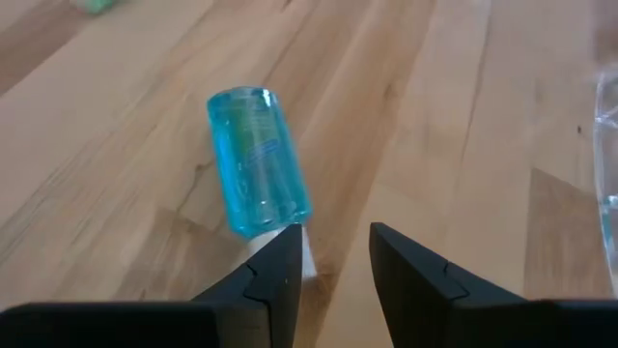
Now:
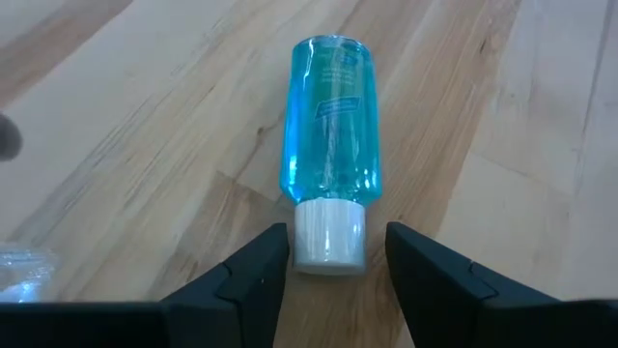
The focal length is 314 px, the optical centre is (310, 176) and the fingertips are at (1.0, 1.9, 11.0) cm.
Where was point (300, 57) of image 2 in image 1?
[217, 109]
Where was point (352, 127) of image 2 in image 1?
[278, 165]
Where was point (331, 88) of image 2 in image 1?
[253, 135]
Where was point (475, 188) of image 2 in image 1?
[379, 211]
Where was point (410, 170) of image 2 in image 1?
[328, 199]
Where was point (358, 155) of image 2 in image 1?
[289, 189]
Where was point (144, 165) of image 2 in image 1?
[90, 203]
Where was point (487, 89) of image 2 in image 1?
[390, 127]
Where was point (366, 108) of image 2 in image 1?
[283, 146]
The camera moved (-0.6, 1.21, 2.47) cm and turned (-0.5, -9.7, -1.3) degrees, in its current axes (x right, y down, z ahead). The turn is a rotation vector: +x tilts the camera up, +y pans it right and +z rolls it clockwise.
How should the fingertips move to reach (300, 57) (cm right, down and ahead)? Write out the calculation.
In image 1: (217, 109)
Lens distortion: small
With the camera's turn undone = (217, 109) rotated by (0.5, 9.7, 1.3) degrees = (274, 107)
Disparity in y = 107 - 57 = 50 px
Pixels from centre = 107 - 176 = -69 px
Depth = (focal length * move down - pixels from centre * move ahead) / disparity = (314 * 1.21 - (-69) * 2.47) / 50 = (379.94 - (-170.43)) / 50 = 550.37 / 50 = 11.0 cm
Right of the camera = (x - centre x) * depth / focal length = (300 - 310) * 11.0 / 314 = -0.4 cm
Down from the camera = (y - centre y) * depth / focal length = (57 - 176) * 11.0 / 314 = -4.2 cm
Offset = (right, down, depth) - fingertips = (-0.4, -4.2, 11.0) - (1.0, 1.9, 11.0) = (-1.4, -6.1, 0.0) cm
Between the fingers? no
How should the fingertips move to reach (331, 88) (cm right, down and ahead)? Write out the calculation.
In image 1: (253, 135)
Lens distortion: small
With the camera's turn undone = (253, 135) rotated by (0.5, 9.7, 1.3) degrees = (308, 132)
Disparity in y = 132 - 88 = 44 px
Pixels from centre = 132 - 176 = -44 px
Depth = (focal length * move down - pixels from centre * move ahead) / disparity = (314 * 1.21 - (-44) * 2.47) / 44 = (379.94 - (-108.68)) / 44 = 488.62 / 44 = 11.1 cm
Right of the camera = (x - centre x) * depth / focal length = (331 - 310) * 11.1 / 314 = 0.7 cm
Down from the camera = (y - centre y) * depth / focal length = (88 - 176) * 11.1 / 314 = -3.1 cm
Offset = (right, down, depth) - fingertips = (0.7, -3.1, 11.1) - (1.0, 1.9, 11.0) = (-0.3, -5.0, 0.1) cm
Between the fingers? no
